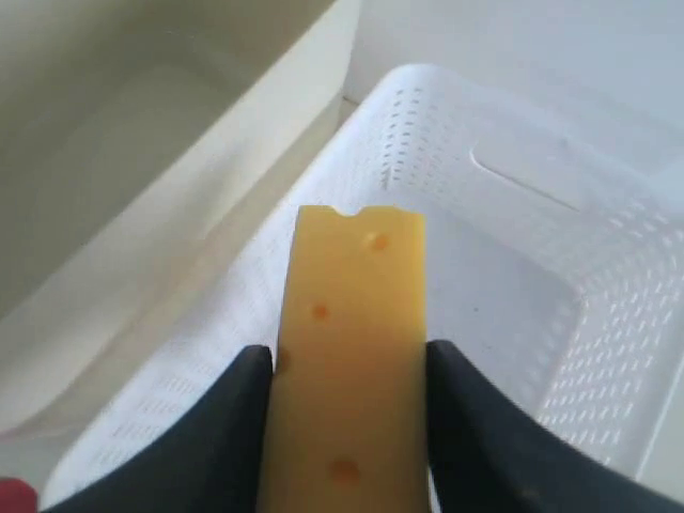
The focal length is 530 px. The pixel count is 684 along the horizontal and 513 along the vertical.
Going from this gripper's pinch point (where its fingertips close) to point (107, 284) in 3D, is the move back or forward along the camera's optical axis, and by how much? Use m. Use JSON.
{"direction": "forward", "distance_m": 0.029}

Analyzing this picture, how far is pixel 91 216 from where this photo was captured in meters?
0.281

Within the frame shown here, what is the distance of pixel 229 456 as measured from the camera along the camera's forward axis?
76 millimetres

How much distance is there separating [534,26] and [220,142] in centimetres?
14.3

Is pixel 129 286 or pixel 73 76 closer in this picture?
pixel 129 286

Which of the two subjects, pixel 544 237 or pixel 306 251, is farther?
pixel 544 237

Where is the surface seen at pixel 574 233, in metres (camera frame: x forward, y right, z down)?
(0.244, 0.108, -0.001)

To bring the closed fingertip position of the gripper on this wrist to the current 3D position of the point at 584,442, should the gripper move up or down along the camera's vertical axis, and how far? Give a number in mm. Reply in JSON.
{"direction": "down", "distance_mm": 41}

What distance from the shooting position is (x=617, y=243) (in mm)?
232

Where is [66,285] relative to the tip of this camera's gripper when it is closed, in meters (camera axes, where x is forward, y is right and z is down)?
(0.011, -0.069, -0.021)

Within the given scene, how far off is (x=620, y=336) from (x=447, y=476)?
182 millimetres

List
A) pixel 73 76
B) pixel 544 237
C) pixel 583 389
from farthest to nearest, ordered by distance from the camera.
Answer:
1. pixel 73 76
2. pixel 544 237
3. pixel 583 389

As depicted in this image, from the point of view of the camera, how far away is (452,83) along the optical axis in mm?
223

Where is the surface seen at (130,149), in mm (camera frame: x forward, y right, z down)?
(299, -118, -49)

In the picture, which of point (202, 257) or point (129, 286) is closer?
point (129, 286)

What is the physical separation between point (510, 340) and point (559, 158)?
0.095 m

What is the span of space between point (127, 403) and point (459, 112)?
0.172m

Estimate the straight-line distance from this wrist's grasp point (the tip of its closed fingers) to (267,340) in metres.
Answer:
0.150

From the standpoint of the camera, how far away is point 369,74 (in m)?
0.293

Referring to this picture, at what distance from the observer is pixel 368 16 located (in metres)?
0.260

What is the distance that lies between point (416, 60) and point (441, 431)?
0.701 feet

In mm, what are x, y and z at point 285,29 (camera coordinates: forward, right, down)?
(275, -28, -107)

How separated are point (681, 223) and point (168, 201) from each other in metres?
0.186

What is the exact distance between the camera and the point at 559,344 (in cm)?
26.1

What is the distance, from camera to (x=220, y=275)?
6.99 inches

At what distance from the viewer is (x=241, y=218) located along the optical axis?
203 millimetres

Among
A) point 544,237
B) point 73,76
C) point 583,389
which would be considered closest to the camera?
point 583,389
